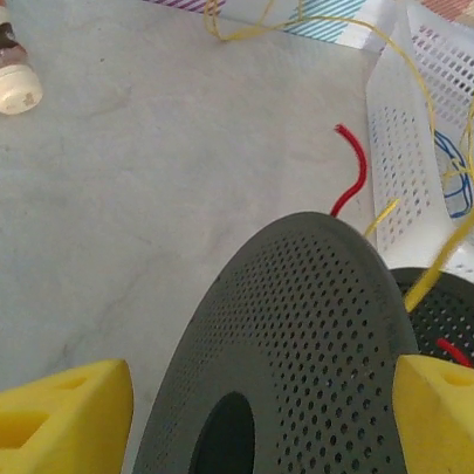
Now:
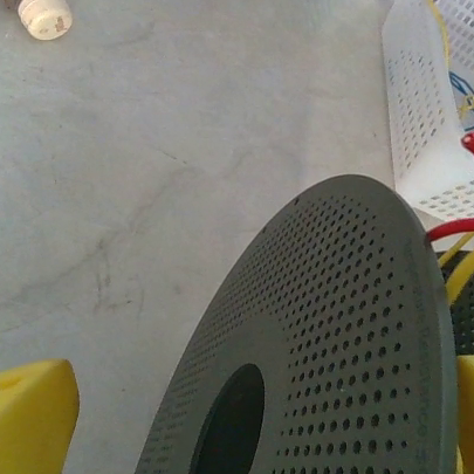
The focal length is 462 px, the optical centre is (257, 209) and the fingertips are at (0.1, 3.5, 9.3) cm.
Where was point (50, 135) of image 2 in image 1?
[14, 224]
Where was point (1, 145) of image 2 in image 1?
out of view
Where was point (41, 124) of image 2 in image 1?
[4, 212]
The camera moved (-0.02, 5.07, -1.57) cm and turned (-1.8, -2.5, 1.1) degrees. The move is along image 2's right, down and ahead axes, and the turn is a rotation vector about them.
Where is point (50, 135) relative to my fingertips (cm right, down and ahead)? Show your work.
In image 1: (14, 224)
Lens distortion: small
With the camera's turn undone = (14, 224) rotated by (1.8, 2.5, -1.1) degrees = (40, 214)
Shift in y = 214 − 135 = 79 px
Pixels from centre = 214 − 209 = 5 px
Depth = (focal length × move down − pixels from centre × move ahead) ÷ shift = (462 × 5.07 − 5 × (-1.57)) ÷ 79 = (2342.34 − (-7.85)) ÷ 79 = 2350.19 ÷ 79 = 29.7 cm
Right of the camera = (x − centre x) × depth ÷ focal length = (50 − 257) × 29.7 ÷ 462 = -13.3 cm
Down from the camera = (y − centre y) × depth ÷ focal length = (135 − 209) × 29.7 ÷ 462 = -4.8 cm
Offset = (right, down, depth) − fingertips = (-13.3, -4.8, 29.7) − (0.1, 3.5, 9.3) = (-13.4, -8.3, 20.4) cm
Between the fingers? no
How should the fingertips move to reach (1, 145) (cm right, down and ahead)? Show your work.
In image 1: out of view, so can't triangulate
Depth by eye ≈ 27.3 cm
Right of the camera ≈ -15.3 cm
Down from the camera ≈ -3.8 cm
Offset = (right, down, depth) − fingertips = (-15.3, -3.8, 27.3) − (0.1, 3.5, 9.3) = (-15.4, -7.3, 18.0) cm
Between the fingers? no
